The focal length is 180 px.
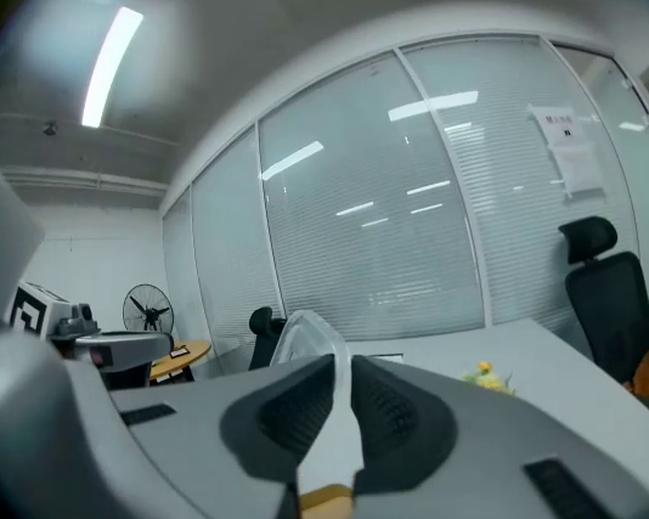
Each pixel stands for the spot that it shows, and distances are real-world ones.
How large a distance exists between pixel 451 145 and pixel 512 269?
627 mm

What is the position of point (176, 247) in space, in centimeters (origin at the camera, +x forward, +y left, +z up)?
(194.3, 178.8, 15.3)

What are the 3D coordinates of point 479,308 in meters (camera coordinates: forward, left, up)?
(0.622, -0.672, -0.213)

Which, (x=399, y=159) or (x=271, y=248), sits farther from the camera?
(x=271, y=248)

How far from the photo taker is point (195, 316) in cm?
177.5

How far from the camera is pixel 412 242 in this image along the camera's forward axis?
763 mm

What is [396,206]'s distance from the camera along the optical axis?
790 mm

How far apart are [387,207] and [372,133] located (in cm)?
41.9

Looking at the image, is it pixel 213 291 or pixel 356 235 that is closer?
pixel 356 235

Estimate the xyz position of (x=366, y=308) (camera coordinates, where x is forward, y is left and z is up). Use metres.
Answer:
(0.874, -0.206, -0.243)

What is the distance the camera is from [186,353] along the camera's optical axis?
3.765 feet

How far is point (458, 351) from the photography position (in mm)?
516

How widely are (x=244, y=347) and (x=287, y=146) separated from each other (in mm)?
1509

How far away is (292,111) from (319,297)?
124.8 centimetres

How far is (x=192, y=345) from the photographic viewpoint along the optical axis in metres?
1.329

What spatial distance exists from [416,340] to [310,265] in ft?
2.172

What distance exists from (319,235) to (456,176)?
734 millimetres

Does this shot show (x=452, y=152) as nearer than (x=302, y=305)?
Yes

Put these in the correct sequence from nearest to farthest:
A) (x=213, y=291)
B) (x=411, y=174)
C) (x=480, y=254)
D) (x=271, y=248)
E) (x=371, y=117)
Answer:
(x=480, y=254) < (x=411, y=174) < (x=371, y=117) < (x=271, y=248) < (x=213, y=291)

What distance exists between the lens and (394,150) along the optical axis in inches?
30.74

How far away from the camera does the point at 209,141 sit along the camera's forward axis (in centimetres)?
158.5

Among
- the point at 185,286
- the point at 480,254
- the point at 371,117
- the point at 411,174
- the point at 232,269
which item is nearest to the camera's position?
the point at 480,254

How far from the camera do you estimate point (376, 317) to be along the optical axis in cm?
85.2
